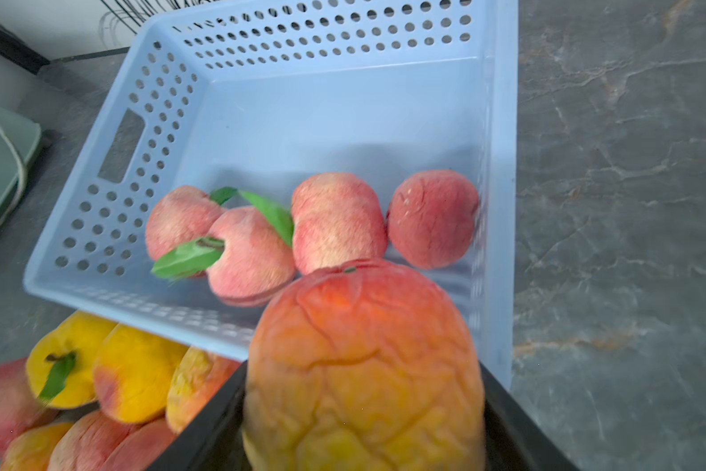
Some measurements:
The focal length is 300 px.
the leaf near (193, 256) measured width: 2.1 centimetres
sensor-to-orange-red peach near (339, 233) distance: 17.8 centimetres
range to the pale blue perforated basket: 29.8 centimetres
